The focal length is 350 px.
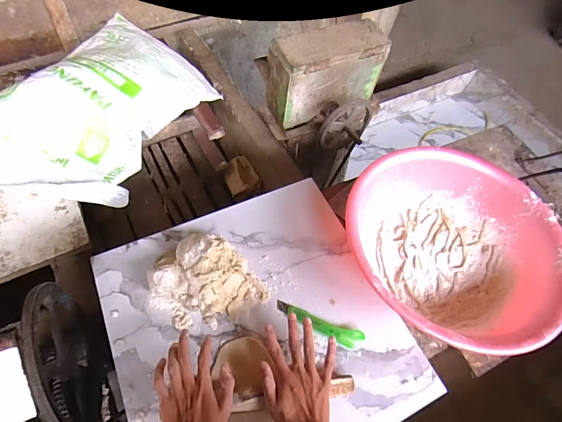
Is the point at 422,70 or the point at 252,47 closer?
the point at 252,47

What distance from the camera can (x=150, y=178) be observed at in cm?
121.5

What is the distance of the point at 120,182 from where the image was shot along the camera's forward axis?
94.9 centimetres

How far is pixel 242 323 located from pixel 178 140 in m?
0.889

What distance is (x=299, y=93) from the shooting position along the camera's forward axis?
0.998 metres

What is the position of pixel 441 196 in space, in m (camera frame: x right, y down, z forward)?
(0.369, -0.033, 0.797)

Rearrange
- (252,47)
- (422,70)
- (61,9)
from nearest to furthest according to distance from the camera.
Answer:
1. (61,9)
2. (252,47)
3. (422,70)

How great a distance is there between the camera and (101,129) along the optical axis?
963 millimetres

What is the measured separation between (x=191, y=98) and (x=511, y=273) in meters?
0.964

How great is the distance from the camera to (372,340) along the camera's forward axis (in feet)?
2.068

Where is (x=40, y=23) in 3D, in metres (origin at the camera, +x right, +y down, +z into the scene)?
(-0.822, -0.642, 1.186)

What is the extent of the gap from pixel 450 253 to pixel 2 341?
0.804 m

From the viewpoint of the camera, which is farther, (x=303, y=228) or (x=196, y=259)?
(x=303, y=228)

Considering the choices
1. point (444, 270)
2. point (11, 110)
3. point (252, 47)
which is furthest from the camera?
point (252, 47)

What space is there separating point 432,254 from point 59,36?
4.641ft

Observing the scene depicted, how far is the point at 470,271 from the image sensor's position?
726 mm

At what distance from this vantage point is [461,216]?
2.587 feet

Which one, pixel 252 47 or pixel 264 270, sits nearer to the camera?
pixel 264 270

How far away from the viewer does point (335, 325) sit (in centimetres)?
64.0

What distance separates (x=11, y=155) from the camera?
885 mm

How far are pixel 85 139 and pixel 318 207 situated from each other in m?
0.681

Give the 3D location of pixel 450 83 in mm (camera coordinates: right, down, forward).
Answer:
(1019, -765, 2085)

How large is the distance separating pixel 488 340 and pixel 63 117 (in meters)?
1.088
